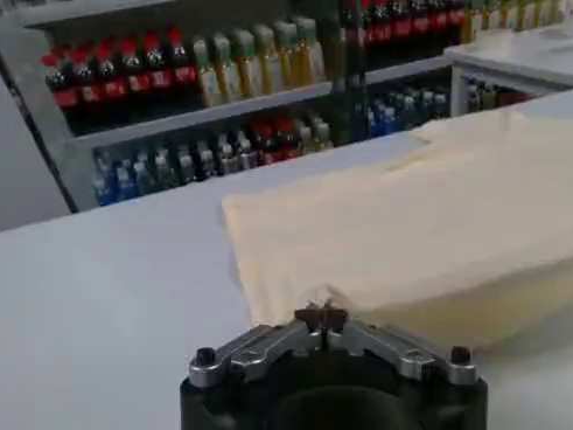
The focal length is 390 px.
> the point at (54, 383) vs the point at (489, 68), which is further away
the point at (489, 68)
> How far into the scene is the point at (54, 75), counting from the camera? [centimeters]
~115.3 centimeters
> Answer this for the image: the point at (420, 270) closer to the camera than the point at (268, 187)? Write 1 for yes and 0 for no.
1
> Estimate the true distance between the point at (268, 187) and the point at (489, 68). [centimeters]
~85.7 centimeters
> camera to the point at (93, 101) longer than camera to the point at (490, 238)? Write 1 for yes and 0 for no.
1
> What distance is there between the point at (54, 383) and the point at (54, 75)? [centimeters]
~112.2 centimeters
